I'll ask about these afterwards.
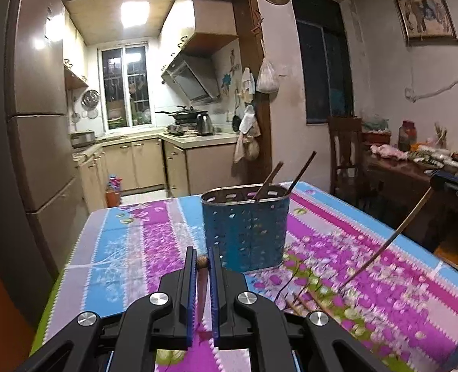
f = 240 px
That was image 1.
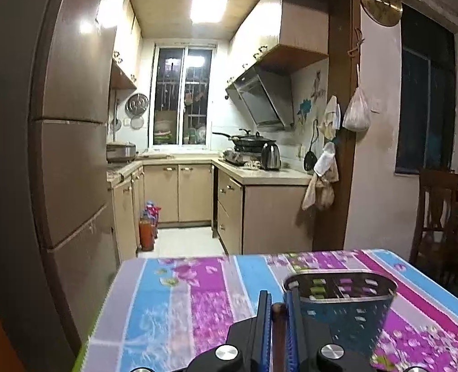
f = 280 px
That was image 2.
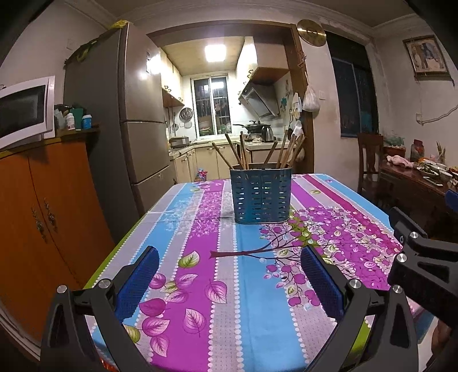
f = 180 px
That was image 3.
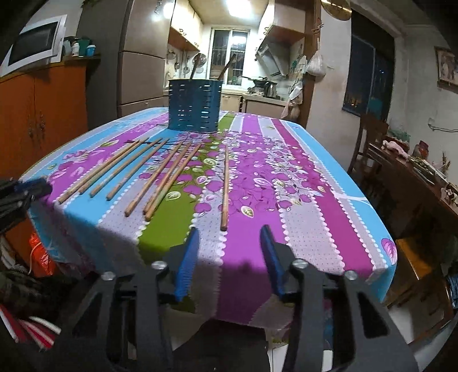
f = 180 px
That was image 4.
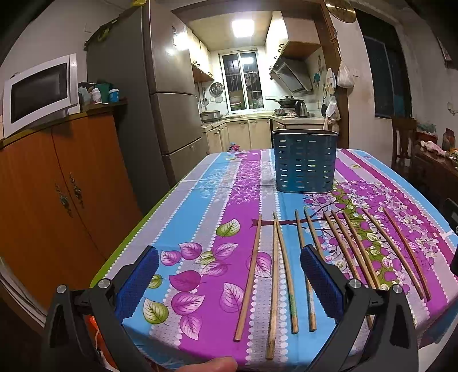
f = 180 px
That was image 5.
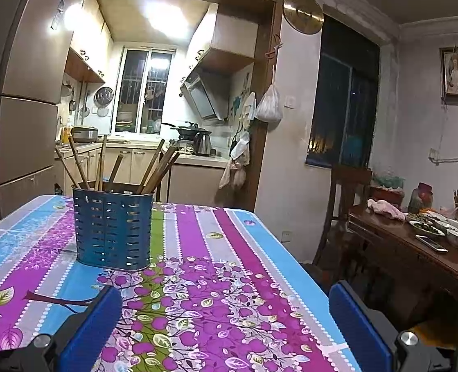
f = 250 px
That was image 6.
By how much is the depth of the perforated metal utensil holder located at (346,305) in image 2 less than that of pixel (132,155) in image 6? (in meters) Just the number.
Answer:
2.78
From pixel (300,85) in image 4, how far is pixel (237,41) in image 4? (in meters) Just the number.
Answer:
2.53
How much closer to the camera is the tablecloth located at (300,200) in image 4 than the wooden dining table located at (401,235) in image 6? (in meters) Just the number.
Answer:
0.60
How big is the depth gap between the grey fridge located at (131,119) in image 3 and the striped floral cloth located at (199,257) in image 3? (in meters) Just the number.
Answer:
0.46
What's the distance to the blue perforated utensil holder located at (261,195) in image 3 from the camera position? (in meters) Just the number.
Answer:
0.42
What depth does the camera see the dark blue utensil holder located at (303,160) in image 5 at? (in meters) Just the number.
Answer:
0.36
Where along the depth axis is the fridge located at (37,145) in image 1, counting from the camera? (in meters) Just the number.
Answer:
0.67
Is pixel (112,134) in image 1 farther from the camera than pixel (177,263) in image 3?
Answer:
Yes.
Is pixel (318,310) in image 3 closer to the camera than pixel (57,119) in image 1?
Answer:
Yes.
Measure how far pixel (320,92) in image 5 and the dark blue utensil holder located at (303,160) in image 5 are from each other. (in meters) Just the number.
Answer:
1.95
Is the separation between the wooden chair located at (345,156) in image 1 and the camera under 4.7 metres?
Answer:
Yes.
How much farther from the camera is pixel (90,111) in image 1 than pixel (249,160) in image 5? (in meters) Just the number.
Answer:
2.21
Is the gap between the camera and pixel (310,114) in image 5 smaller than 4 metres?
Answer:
Yes.
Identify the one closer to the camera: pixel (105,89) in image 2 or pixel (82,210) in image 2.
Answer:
pixel (82,210) in image 2
